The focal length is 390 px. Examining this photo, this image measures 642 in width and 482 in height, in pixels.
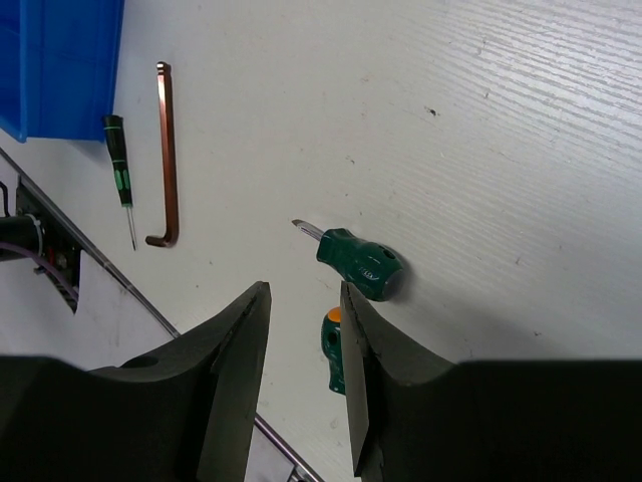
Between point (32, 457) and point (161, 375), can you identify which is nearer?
point (32, 457)

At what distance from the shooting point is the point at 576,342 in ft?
0.67

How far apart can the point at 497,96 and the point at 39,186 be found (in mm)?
635

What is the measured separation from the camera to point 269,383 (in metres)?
0.35

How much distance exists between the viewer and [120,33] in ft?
1.33

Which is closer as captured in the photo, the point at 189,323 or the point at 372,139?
the point at 372,139

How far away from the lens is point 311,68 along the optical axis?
0.28 metres

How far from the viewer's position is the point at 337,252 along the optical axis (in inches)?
10.05

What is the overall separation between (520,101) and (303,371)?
0.24 metres

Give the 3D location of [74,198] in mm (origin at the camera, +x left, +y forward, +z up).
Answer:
(328, 518, 65)

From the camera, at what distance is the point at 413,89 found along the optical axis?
0.23 metres

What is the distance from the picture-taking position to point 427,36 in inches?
8.89

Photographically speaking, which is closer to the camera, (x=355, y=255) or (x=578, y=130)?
(x=578, y=130)

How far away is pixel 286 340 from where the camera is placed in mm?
328

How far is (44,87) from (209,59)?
17.8 centimetres

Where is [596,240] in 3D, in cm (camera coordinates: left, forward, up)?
(-13.6, 19.3, 0.3)

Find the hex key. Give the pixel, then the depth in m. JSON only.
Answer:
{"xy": [167, 150], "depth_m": 0.375}

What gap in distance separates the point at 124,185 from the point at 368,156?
11.79 inches
